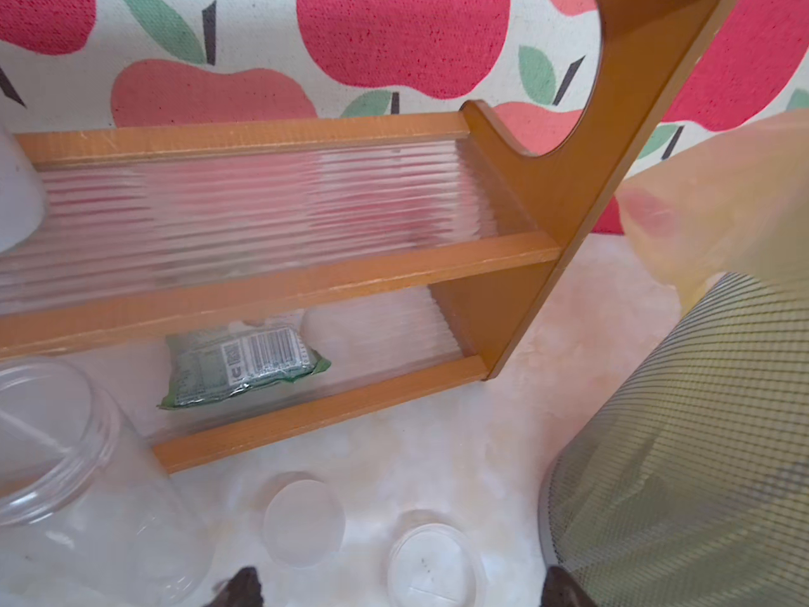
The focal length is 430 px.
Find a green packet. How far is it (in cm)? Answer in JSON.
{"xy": [244, 368], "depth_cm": 31.5}
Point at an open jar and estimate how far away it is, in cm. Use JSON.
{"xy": [52, 474], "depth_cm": 13.2}
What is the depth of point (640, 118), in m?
0.198
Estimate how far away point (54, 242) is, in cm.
20.8
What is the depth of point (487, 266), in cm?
24.7
